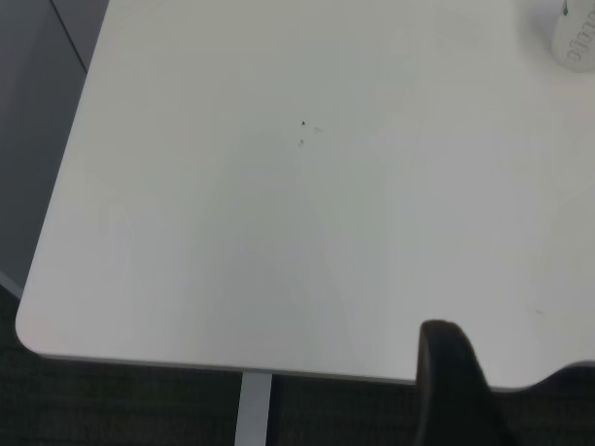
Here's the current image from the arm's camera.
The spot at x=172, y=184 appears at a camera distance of 549 mm.
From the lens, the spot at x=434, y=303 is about 492 mm away.
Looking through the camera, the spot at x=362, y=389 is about 1199 mm away.
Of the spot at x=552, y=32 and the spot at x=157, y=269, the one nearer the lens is the spot at x=157, y=269.
